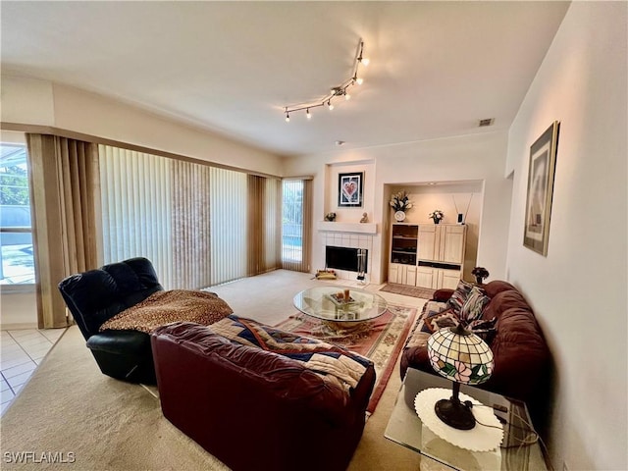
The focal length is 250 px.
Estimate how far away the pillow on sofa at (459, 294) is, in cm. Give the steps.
Edge pixels: (472, 282), (455, 312)
Actual size ≈ 37.4 cm
Size in the image = sqrt((472 - 455)^2 + (312 - 282)^2) = 34 px
Depth = focal length * actual size / size in the image = 250 * 37.4 / 34 = 275.0 cm
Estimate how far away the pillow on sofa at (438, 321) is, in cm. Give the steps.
Edge pixels: (422, 329), (458, 319)
Actual size ≈ 35.9 cm
Size in the image = sqrt((458 - 422)^2 + (329 - 319)^2) = 37 px
Depth = focal length * actual size / size in the image = 250 * 35.9 / 37 = 242.6 cm
